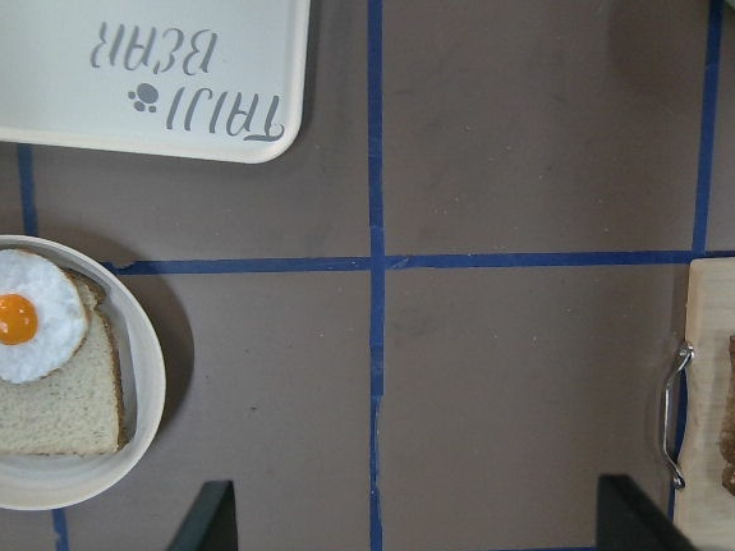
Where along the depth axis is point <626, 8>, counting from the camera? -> roughly 405 millimetres
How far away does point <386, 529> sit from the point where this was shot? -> roughly 466 millimetres
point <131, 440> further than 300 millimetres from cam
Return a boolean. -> true
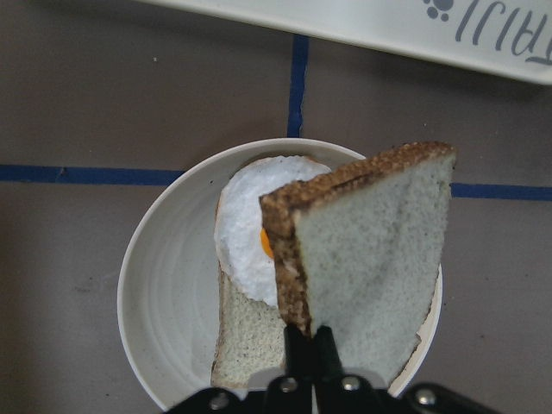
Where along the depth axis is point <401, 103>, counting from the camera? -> roughly 261 millimetres
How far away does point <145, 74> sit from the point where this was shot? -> roughly 238 millimetres
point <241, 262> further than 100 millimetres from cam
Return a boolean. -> true
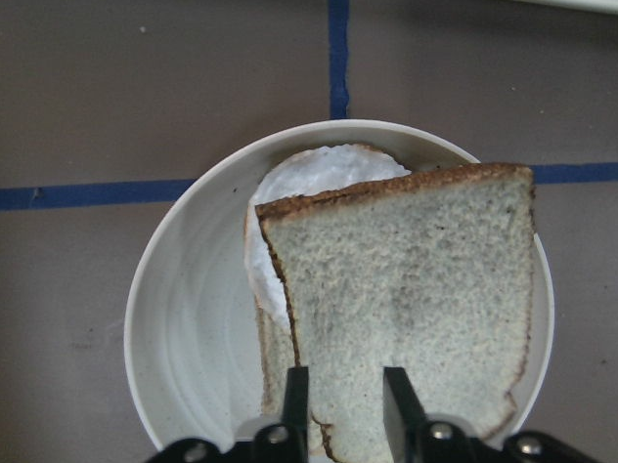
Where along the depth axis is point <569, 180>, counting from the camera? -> roughly 236 millimetres
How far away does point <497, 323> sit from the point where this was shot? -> roughly 195 millimetres
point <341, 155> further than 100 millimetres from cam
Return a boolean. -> true
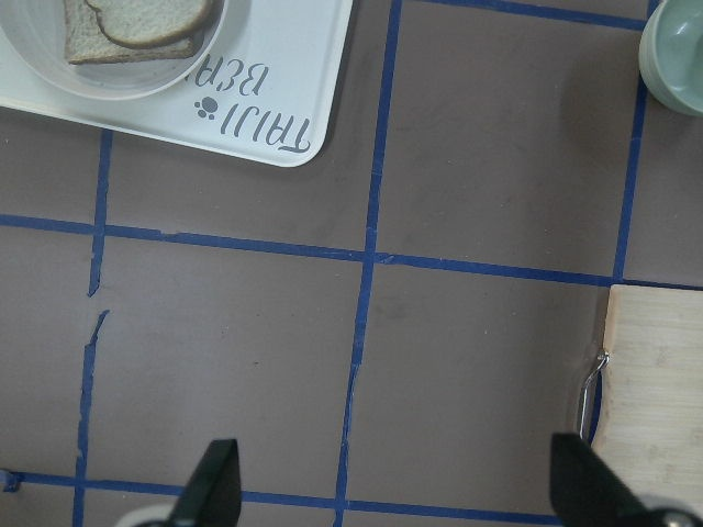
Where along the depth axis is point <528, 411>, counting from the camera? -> roughly 488 millimetres
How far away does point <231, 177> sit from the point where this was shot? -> roughly 461 millimetres
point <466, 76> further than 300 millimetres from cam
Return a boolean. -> true
